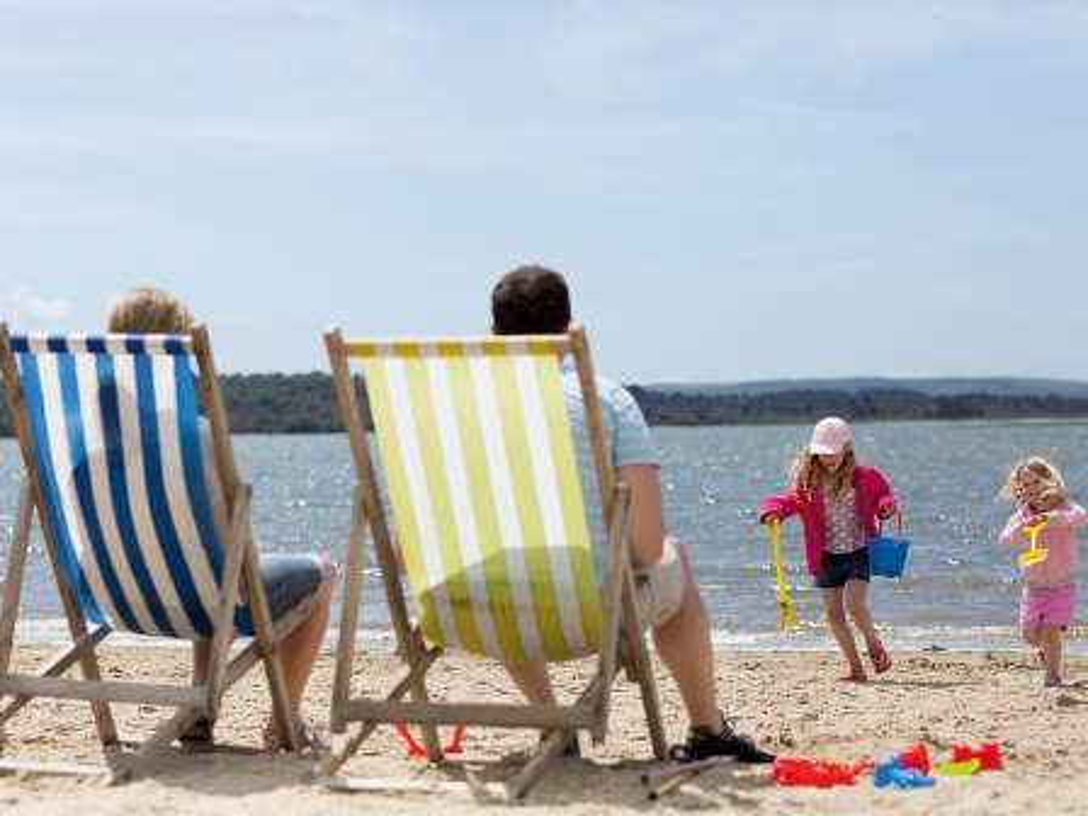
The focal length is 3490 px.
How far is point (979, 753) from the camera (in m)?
9.110
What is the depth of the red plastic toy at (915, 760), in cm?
892.3
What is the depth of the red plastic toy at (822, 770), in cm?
864.5
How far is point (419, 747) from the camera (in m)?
9.787
